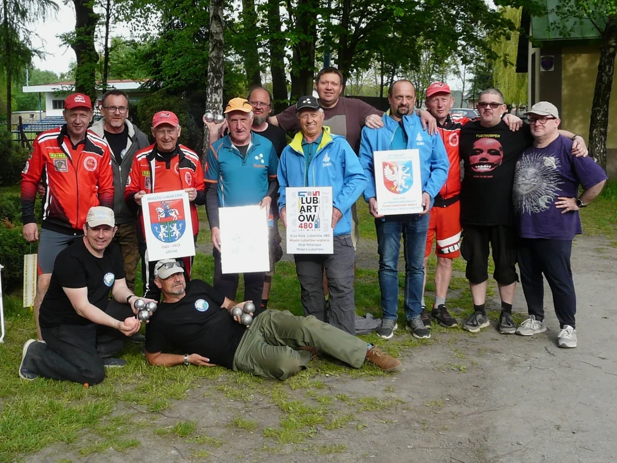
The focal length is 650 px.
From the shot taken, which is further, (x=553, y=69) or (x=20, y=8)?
(x=20, y=8)

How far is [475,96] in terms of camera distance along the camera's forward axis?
207ft

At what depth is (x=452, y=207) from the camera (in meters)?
6.40

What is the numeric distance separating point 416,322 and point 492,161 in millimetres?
1697

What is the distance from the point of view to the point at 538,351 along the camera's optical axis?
582cm

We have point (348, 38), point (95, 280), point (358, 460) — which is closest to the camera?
point (358, 460)

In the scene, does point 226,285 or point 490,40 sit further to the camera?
point 490,40

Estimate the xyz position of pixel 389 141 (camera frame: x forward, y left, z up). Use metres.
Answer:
(6.00, -0.75, 0.84)

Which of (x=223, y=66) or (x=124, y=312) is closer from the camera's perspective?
(x=124, y=312)

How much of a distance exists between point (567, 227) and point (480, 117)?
132 centimetres

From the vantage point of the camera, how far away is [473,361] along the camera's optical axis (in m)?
5.61

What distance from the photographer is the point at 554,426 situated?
435 centimetres

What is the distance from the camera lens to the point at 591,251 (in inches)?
400

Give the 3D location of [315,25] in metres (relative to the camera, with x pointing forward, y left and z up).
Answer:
(15.38, -0.16, 4.88)

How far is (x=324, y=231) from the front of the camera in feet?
18.4

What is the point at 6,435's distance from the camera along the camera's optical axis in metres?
4.27

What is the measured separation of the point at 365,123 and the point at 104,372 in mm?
3220

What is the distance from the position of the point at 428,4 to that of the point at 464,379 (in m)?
12.9

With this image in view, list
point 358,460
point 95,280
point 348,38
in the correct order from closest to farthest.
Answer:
point 358,460 < point 95,280 < point 348,38

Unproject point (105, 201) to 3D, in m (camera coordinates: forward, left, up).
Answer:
(5.86, 1.83, 0.27)

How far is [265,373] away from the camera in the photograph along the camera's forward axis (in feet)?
17.2

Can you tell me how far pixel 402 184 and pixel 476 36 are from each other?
1352 cm

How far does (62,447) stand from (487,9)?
1646 cm
